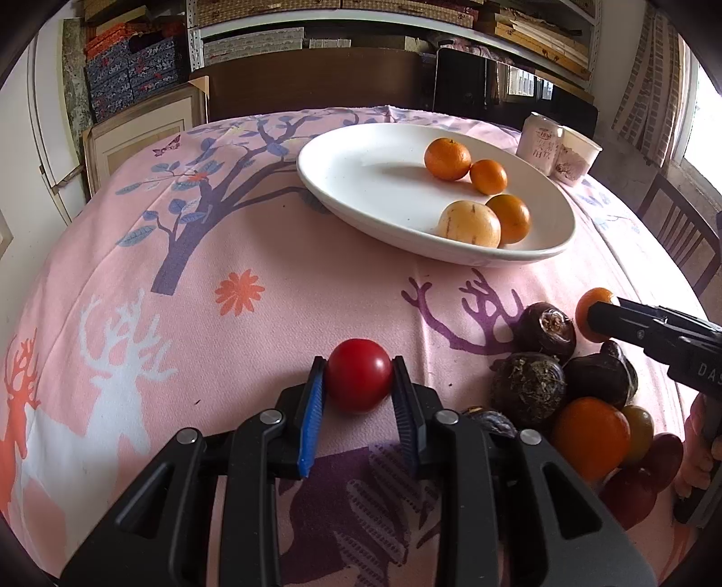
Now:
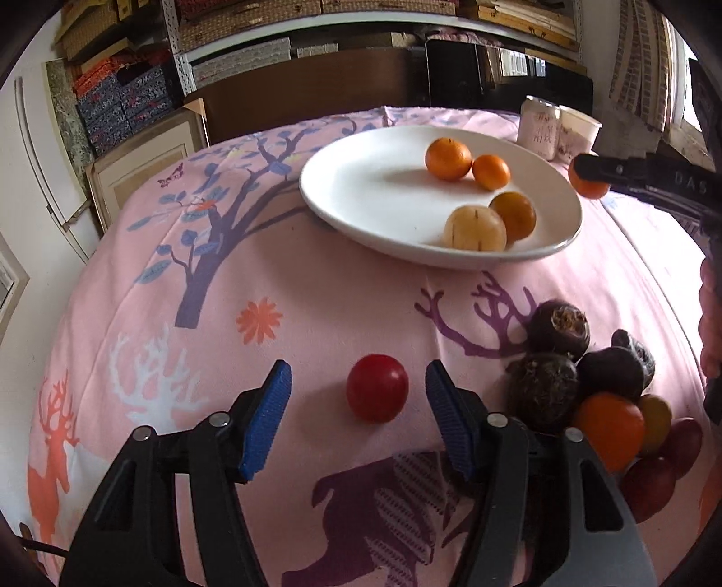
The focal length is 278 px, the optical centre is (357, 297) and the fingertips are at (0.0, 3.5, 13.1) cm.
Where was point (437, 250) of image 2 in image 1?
[431, 238]
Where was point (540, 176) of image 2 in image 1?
[536, 187]
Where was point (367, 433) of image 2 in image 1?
[342, 420]
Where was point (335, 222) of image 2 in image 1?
[330, 202]
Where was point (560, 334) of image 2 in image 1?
[548, 336]
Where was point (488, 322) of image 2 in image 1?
[475, 318]
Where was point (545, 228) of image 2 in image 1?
[538, 234]
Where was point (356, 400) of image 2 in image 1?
[334, 385]
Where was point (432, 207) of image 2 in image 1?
[428, 201]
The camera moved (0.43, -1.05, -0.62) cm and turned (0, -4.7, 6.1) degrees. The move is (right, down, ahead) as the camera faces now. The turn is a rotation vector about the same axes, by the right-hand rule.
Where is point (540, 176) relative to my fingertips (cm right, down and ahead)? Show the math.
Match in image 1: (536, 187)
Lens distortion: too large to triangulate
Depth ≈ 22.4 cm
Right of the camera ≈ 19.1 cm
Down from the camera ≈ -12.6 cm
From the fingertips = (right, down, depth) − fingertips = (19.1, -12.6, 22.4) − (0.0, 3.5, 13.1) = (19.1, -16.1, 9.3) cm
Between the fingers? no
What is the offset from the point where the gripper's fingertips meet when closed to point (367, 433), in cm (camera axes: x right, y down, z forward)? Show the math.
Match in image 1: (342, 420)
Lens distortion: too large to triangulate
Depth ≈ 12.1 cm
Right of the camera ≈ 0.5 cm
Down from the camera ≈ 6.5 cm
From the fingertips = (right, down, depth) − fingertips = (0.5, 6.5, 12.1) − (0.0, 3.5, 13.1) = (0.5, 3.0, -1.0) cm
Between the fingers? no
